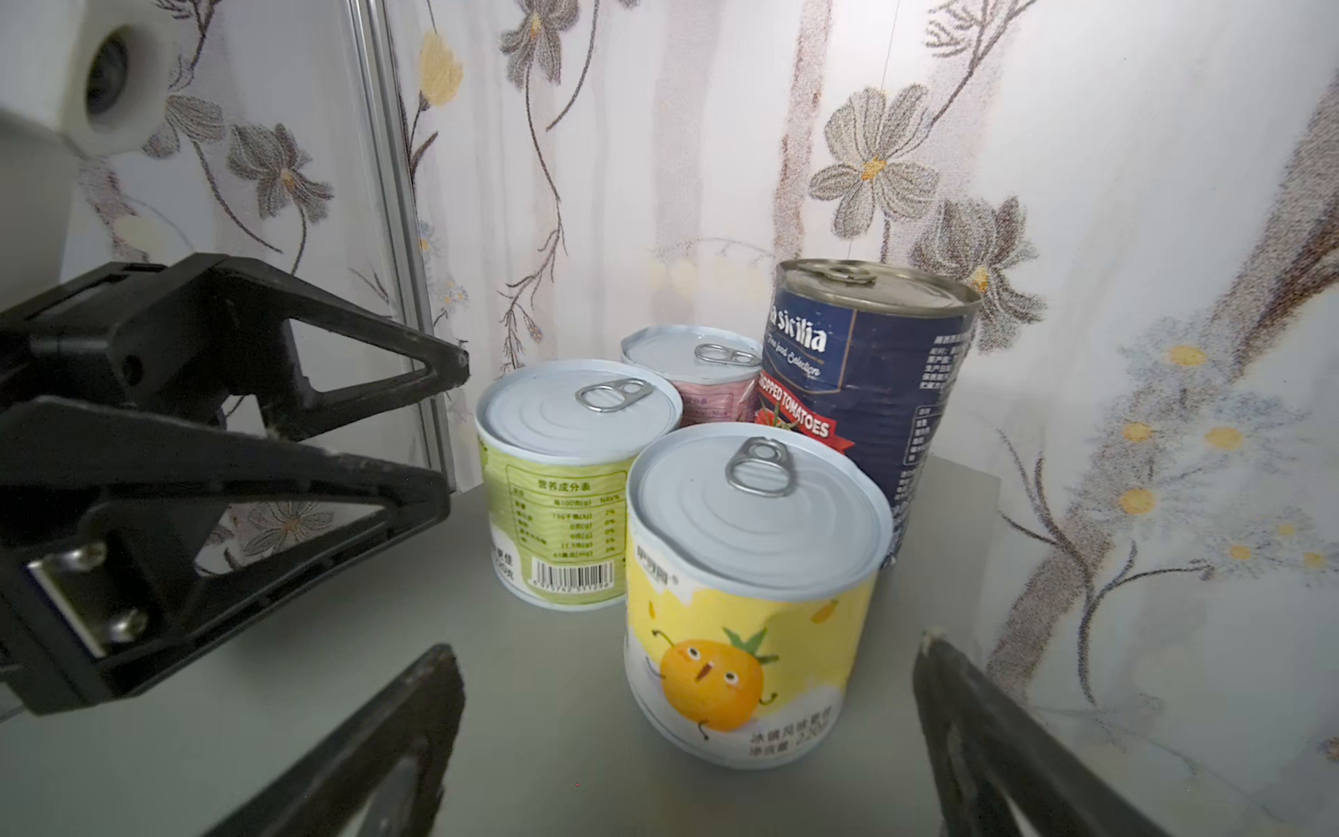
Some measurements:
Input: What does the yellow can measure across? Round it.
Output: To grasp the yellow can, the gripper must open about 0.06 meters.
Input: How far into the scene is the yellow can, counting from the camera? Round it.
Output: From the lens, the yellow can is about 0.11 meters away.
